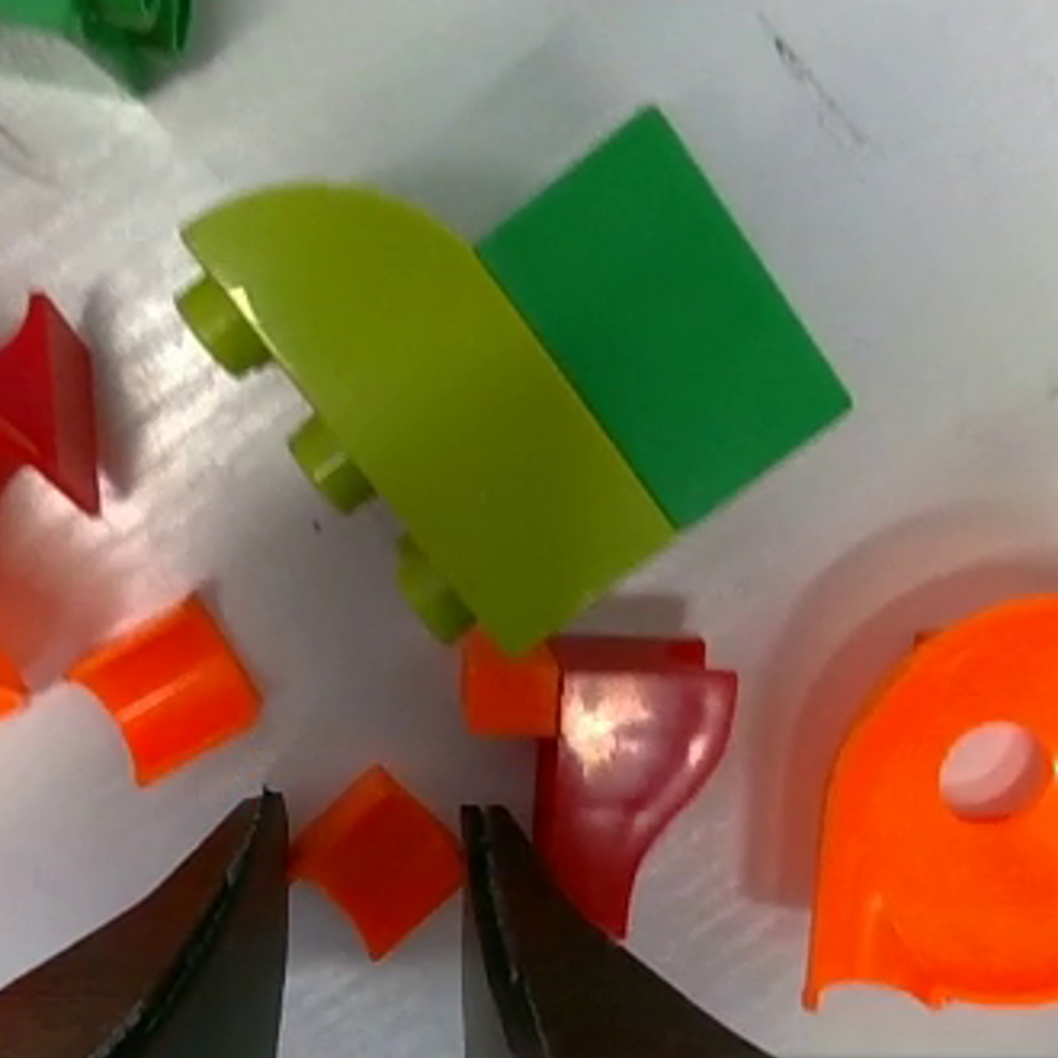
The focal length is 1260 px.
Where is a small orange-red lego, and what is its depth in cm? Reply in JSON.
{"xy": [376, 848], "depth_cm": 14.9}
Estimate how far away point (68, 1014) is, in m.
0.084
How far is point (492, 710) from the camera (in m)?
0.136
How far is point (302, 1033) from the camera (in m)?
0.161
